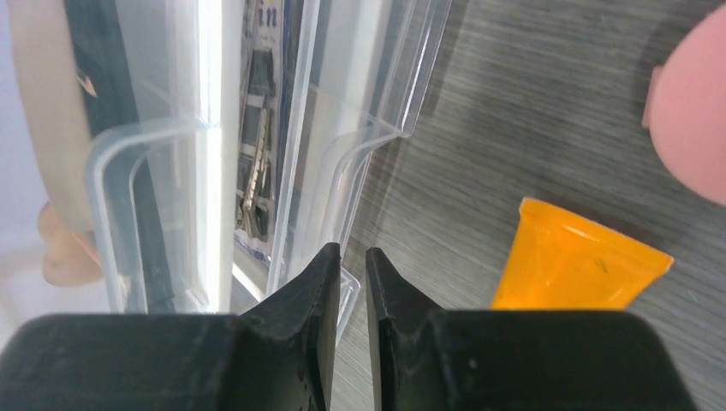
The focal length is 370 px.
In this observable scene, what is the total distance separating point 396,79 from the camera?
15.9 centimetres

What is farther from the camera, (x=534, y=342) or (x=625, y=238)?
(x=625, y=238)

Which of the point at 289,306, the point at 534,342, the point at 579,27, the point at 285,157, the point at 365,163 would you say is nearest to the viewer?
the point at 534,342

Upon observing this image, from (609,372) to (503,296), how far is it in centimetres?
12.0

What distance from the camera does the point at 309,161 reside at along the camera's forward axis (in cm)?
19.9

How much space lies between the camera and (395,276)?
0.357ft

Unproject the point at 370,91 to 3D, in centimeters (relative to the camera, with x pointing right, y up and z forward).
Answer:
(0.5, 5.5, 17.1)

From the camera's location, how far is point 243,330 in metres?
0.038

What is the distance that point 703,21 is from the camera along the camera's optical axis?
87 millimetres

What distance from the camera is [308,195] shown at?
20.7 cm

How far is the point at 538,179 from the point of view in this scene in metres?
0.134

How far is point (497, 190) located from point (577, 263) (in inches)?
1.50

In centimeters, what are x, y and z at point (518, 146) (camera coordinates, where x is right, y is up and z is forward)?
(5.8, 2.3, 13.5)

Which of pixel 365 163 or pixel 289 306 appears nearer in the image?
pixel 289 306

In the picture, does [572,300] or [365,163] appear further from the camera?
[365,163]

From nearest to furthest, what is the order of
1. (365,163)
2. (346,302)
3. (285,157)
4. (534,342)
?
(534,342)
(365,163)
(285,157)
(346,302)

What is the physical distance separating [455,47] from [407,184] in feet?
0.198

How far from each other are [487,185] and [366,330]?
0.399ft

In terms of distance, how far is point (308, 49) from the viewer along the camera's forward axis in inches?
6.80

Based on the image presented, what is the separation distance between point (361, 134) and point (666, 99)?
11.7 centimetres

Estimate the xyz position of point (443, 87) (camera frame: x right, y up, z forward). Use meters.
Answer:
(0.034, 0.048, 0.146)

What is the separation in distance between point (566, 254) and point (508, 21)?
81 millimetres

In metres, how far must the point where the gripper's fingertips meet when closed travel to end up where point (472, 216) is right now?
0.053

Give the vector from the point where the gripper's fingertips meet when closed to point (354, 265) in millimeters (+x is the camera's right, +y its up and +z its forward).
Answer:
(1, -13, 61)

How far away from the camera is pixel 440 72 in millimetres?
144

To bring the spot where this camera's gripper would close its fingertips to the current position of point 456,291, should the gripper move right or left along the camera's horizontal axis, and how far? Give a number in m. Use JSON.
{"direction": "right", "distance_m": 0.049}

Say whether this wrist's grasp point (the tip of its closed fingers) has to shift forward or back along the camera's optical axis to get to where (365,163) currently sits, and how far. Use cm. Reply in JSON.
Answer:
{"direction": "forward", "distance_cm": 3.2}
